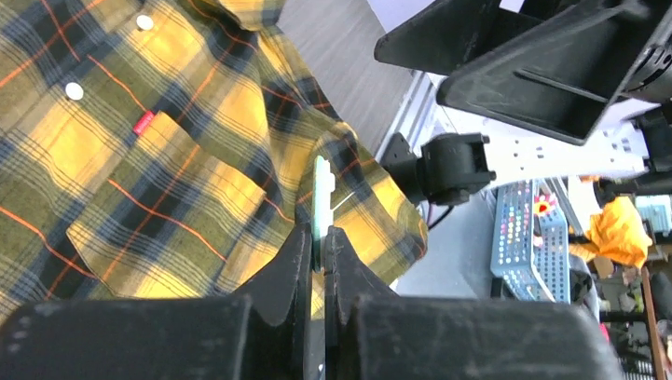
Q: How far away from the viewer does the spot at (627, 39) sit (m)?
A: Approx. 0.186 metres
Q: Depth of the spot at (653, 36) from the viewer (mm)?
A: Approx. 179 millimetres
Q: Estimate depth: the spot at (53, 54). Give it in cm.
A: Approx. 28.2 centimetres
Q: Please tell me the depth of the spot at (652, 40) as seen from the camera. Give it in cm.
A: Approx. 18.0 centimetres
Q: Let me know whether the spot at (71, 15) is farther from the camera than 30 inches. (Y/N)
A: N
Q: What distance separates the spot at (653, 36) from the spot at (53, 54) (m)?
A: Approx. 0.363 metres
